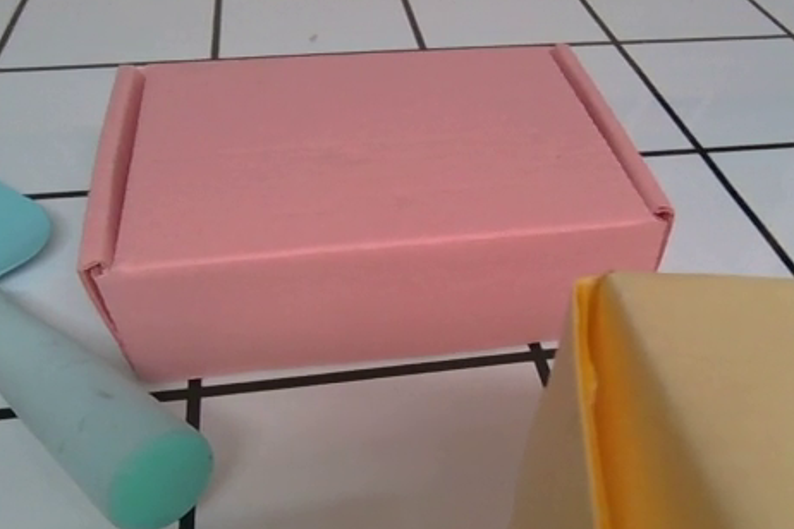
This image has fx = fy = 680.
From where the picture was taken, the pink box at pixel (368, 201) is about 18 cm away.
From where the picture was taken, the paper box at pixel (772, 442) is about 5 cm away.
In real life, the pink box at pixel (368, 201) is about 15 cm long.
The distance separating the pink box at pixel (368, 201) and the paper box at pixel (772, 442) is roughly 14 cm.
